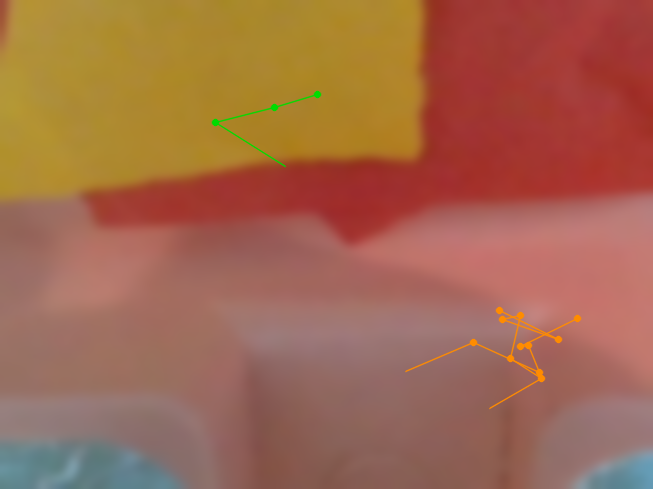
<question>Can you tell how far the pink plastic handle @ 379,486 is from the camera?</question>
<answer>Roughly 6.2 cm.</answer>
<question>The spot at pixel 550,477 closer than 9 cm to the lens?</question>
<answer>yes</answer>
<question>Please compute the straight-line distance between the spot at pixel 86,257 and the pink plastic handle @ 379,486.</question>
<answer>Somewhere around 3.4 cm.</answer>
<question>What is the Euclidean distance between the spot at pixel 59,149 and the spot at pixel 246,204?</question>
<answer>Estimated: 1.8 cm.</answer>
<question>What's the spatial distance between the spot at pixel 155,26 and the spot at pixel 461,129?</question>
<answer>The distance is about 2.8 cm.</answer>
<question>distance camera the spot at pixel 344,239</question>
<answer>The spot at pixel 344,239 sits about 6.9 cm away.</answer>
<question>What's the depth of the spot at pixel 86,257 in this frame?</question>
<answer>It's about 6.8 cm away.</answer>
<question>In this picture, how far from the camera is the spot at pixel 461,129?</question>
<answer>Maybe 6.5 cm.</answer>
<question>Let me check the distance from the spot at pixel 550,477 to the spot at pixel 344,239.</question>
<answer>About 2.9 cm, straight-line.</answer>
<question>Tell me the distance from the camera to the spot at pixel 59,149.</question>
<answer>Close to 6.8 cm.</answer>
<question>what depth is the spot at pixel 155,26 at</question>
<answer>Estimated at 6.3 cm.</answer>
